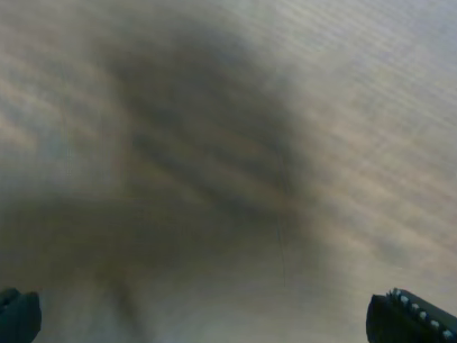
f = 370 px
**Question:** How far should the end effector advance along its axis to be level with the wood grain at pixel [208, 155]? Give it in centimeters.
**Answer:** About 8.1 cm along the axis.

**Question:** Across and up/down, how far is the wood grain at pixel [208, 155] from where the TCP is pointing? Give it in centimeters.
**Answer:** Needs 0.1 cm right and 1.1 cm up to point at the wood grain at pixel [208, 155].

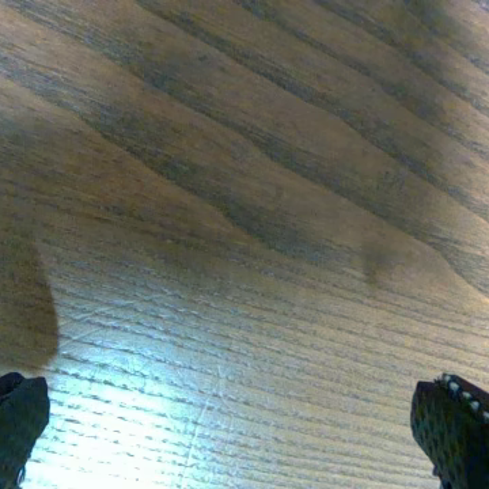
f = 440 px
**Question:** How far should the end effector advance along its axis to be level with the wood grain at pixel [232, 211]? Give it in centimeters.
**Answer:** About 3.1 cm along the axis.

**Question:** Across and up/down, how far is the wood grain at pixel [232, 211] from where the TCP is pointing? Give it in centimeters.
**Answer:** Needs 0.1 cm right and 3.2 cm up to point at the wood grain at pixel [232, 211].

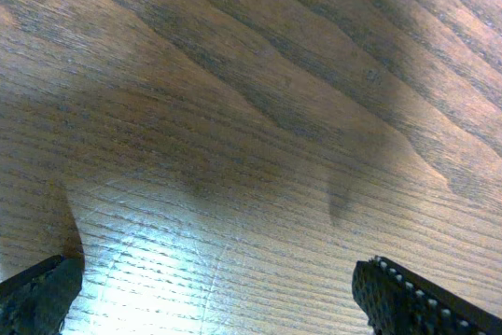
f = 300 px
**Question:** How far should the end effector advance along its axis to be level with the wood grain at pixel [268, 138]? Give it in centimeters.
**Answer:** About 2.5 cm along the axis.

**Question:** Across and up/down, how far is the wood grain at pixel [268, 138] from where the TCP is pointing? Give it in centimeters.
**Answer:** Needs 1.7 cm right and 3.6 cm up to point at the wood grain at pixel [268, 138].

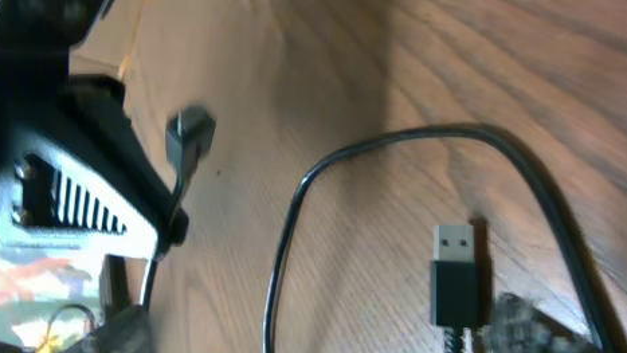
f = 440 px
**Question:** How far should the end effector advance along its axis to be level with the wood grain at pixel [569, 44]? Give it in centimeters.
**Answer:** About 6.1 cm along the axis.

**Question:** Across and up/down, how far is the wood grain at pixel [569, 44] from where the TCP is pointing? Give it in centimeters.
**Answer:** Needs 7.6 cm right and 5.6 cm up to point at the wood grain at pixel [569, 44].

